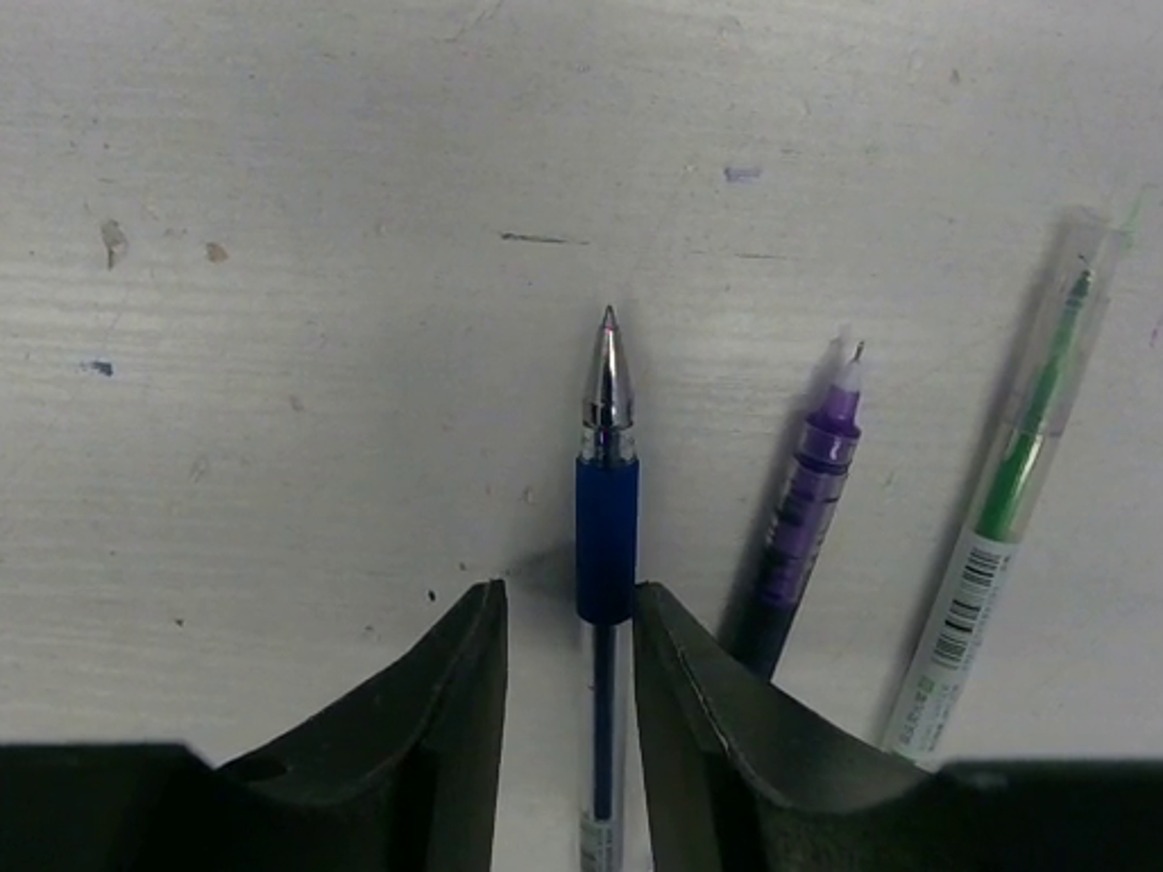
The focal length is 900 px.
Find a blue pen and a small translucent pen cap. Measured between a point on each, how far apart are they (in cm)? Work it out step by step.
Blue pen: at (610, 456), depth: about 14.5 cm
Small translucent pen cap: at (1089, 245), depth: about 14.0 cm
Offset across the image: about 8.3 cm
Depth offset = 14.5 - 14.0 = 0.5 cm
Total distance = sqrt(offset across the image^2 + depth offset^2) = sqrt(8.3^2 + 0.5^2) = 8.3 cm
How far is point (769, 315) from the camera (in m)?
0.143
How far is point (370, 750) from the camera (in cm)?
8.0
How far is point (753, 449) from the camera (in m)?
0.152
